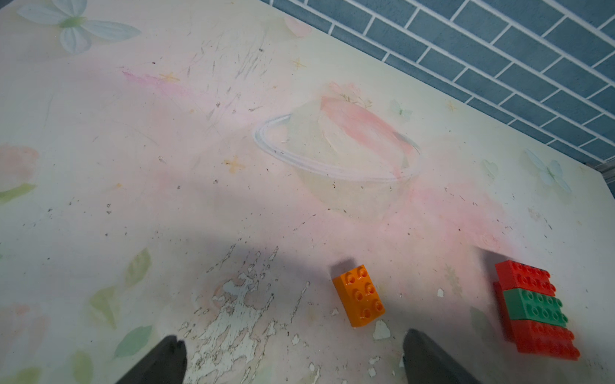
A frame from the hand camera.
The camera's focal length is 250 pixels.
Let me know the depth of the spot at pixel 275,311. 230 mm, roughly.
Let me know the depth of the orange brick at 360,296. 246 mm, roughly.
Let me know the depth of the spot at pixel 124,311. 188 mm, roughly.
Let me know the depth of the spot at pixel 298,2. 463 mm, roughly.
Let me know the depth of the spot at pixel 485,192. 433 mm, roughly.
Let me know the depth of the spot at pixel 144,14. 330 mm, roughly.
